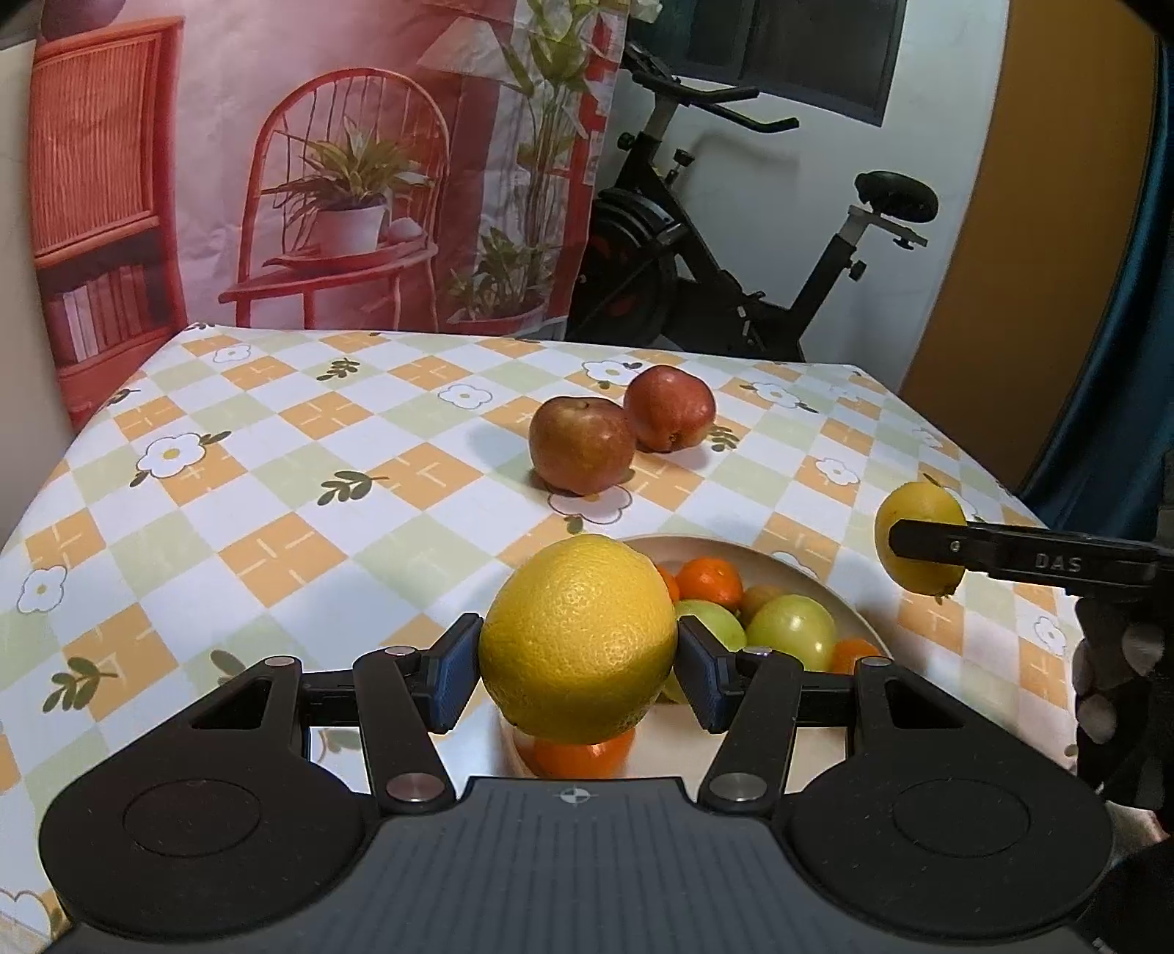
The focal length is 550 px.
<question>How wide is the yellow citrus fruit @ (580,630) where the fingers would close on it? [cm] Return JSON.</question>
<answer>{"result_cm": 4.8}</answer>
<question>How far off is the red apple @ (670,405) from whoever took this picture? [cm] Return JSON.</question>
<answer>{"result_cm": 38.4}</answer>
<question>Check which of the exercise bike @ (625,293) and the yellow citrus fruit @ (580,630) is farther from the camera. Return JSON.</question>
<answer>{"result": "exercise bike"}</answer>
